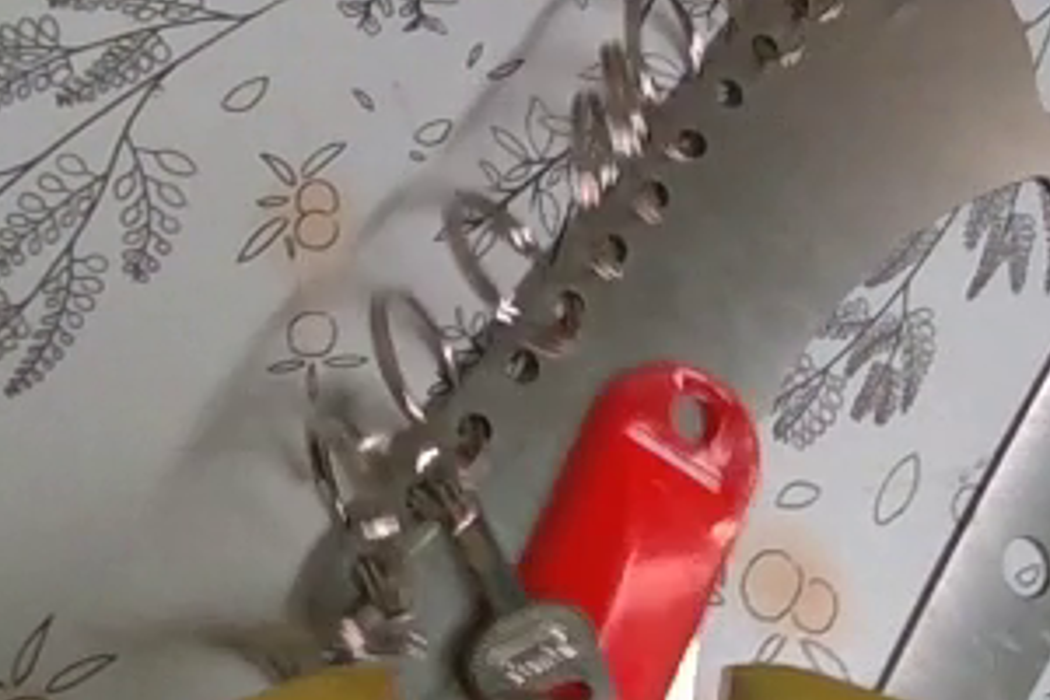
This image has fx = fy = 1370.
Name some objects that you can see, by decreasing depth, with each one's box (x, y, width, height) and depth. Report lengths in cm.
metal key ring: [598, 38, 53, 126], 18.4 cm
metal key ring: [570, 91, 53, 123], 17.9 cm
metal key ring: [441, 189, 101, 133], 17.1 cm
metal key ring: [371, 287, 87, 137], 16.4 cm
metal key ring: [304, 406, 70, 126], 15.6 cm

